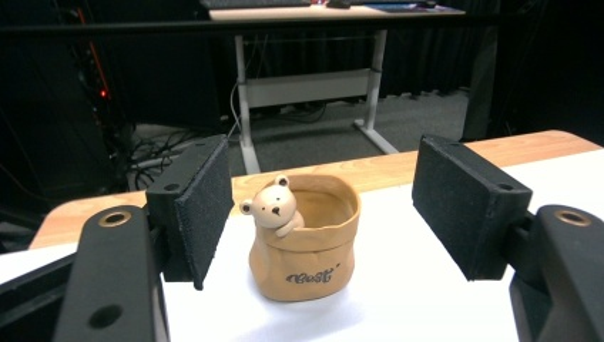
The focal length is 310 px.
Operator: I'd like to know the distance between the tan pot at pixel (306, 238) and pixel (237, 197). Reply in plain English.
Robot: Looks like 7.7 inches.
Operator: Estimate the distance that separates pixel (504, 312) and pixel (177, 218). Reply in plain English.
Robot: I get 10.5 inches.
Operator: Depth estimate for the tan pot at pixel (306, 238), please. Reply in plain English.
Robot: It's about 8.1 inches away.
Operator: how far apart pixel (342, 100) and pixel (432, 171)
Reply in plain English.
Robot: Straight line: 91.1 inches.
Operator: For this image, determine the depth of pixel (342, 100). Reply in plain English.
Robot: 92.1 inches.
